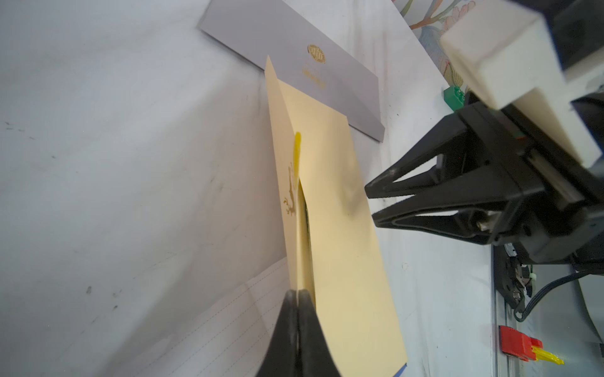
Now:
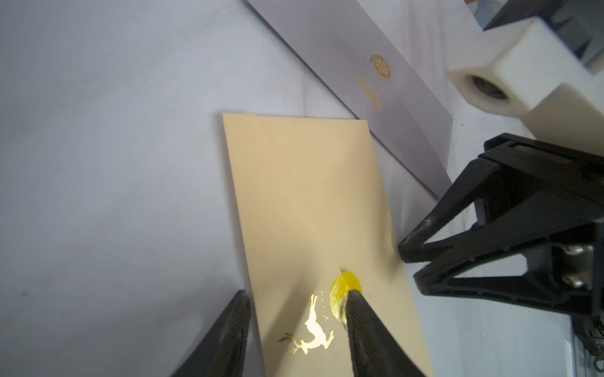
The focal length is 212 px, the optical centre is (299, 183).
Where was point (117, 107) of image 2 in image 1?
[117, 55]
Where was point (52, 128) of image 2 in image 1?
[73, 60]
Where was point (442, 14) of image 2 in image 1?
[386, 33]
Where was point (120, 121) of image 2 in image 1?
[119, 64]
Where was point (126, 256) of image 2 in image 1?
[118, 146]
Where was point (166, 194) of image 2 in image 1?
[148, 114]
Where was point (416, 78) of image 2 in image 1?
[358, 74]
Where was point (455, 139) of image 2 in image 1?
[391, 124]
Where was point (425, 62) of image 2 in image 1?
[366, 65]
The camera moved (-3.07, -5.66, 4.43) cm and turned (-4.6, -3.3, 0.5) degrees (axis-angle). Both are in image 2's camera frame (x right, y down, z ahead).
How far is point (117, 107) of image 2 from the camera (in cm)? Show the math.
In image 1: (117, 55)
Lens distortion: small, but non-square pixels can throw off triangulation
Estimated depth: about 9.2 cm
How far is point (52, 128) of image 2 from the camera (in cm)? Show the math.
In image 1: (73, 60)
Lens distortion: small, but non-square pixels can throw off triangulation
Estimated depth: about 8.1 cm
